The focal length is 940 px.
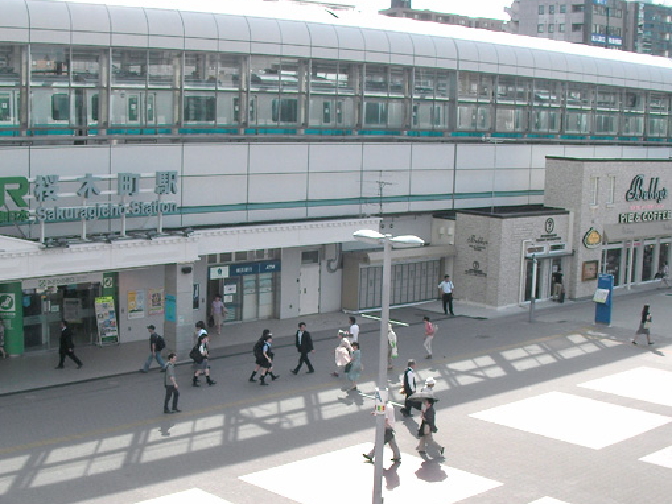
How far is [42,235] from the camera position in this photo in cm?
2339

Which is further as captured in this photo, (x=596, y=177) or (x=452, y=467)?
(x=596, y=177)

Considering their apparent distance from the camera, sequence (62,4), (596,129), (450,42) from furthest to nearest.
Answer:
(596,129)
(450,42)
(62,4)

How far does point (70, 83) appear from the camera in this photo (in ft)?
83.0

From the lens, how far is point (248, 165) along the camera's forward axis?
29728 mm

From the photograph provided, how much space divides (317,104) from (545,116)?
1375cm

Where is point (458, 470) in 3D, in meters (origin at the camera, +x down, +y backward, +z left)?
(4.41, -18.90, -2.48)

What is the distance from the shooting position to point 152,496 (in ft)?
55.5

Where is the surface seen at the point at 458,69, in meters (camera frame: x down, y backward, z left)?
(-7.09, -36.53, -4.76)

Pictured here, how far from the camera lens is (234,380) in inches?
980

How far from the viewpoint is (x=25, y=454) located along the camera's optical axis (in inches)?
736

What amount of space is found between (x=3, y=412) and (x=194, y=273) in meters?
9.30

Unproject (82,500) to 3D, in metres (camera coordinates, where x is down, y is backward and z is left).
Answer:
(4.45, -16.59, 4.54)

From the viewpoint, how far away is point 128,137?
26437 millimetres

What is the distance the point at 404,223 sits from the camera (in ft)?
118

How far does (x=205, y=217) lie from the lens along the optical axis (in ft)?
94.1

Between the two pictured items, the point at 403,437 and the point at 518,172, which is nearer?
the point at 403,437

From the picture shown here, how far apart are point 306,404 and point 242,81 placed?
1137 cm

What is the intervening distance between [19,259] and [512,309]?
781 inches

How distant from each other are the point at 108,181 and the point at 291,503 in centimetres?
1238

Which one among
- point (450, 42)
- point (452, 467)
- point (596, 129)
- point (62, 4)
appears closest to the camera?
point (452, 467)

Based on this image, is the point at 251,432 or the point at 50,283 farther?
the point at 50,283

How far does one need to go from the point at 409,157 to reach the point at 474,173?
14.0 feet
